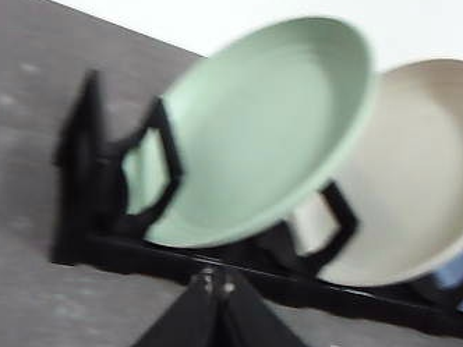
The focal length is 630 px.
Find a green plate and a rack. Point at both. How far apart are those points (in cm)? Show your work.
Green plate: pixel (257, 134), depth ≈ 44.3 cm
Rack: pixel (236, 259), depth ≈ 44.0 cm
Difference across the image ≈ 8.9 cm
Depth difference = 44.3 - 44.0 = 0.3 cm
Distance = √(difference across the image² + depth difference²) = √(8.9² + 0.3²) = 8.9 cm
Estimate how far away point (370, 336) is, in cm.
46.7
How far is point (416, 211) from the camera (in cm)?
46.2
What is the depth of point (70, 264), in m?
0.386
